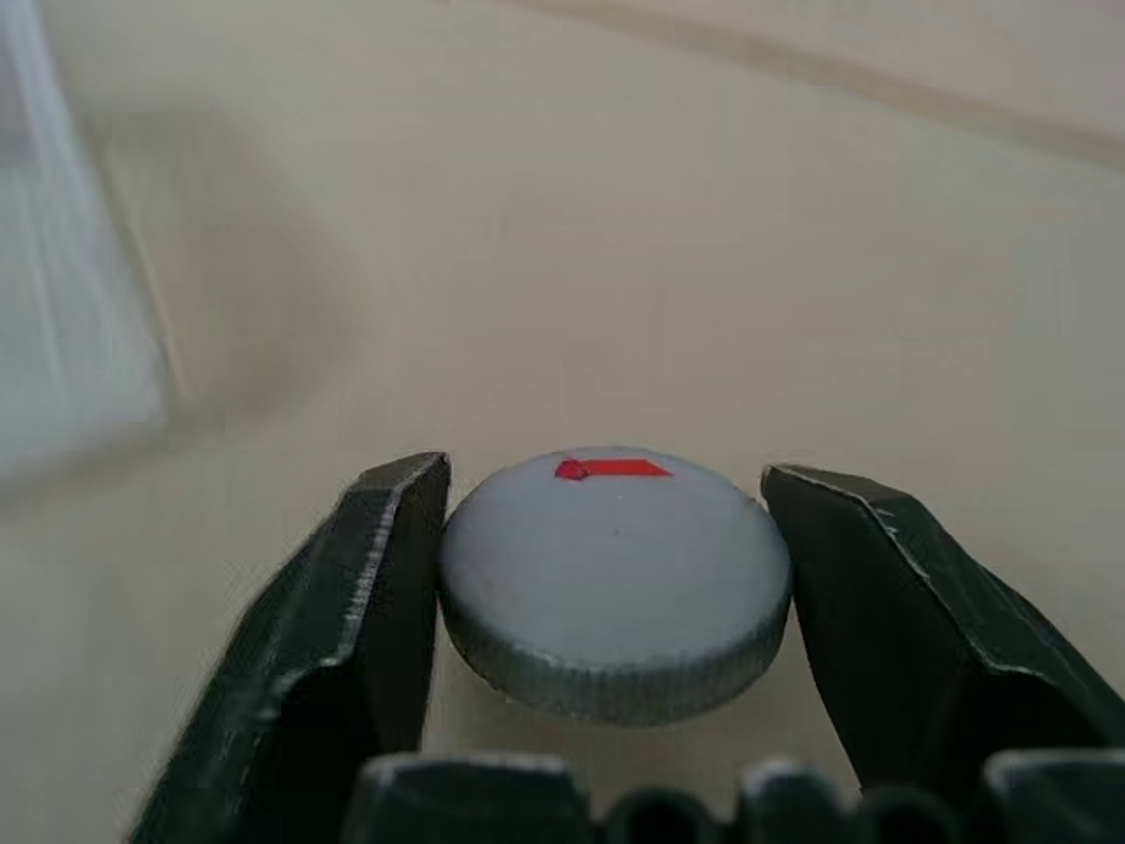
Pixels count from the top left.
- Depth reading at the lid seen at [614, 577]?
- 7.9 cm
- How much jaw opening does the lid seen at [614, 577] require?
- 4.2 cm
